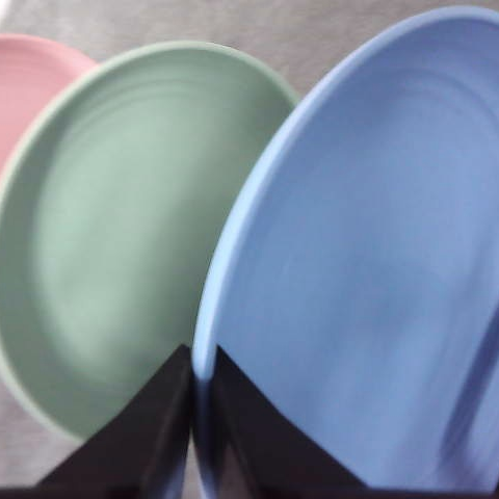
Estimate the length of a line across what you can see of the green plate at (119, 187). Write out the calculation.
Physical span ≈ 16.9 cm
Edges: (31, 411), (191, 41)
Apparent span = √((191 − 31)² + (411 − 41)²) = 403 px
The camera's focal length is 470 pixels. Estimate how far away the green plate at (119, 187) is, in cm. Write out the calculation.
Depth = focal length × physical span ÷ apparent span = 470 × 16.9 ÷ 403 = 19.7 cm
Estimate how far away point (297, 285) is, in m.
0.144
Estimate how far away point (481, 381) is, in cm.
20.2
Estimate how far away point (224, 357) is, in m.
0.112
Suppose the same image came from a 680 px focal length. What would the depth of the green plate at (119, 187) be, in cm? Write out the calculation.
Depth = focal length × physical span ÷ apparent span = 680 × 16.9 ÷ 403 = 28.5 cm
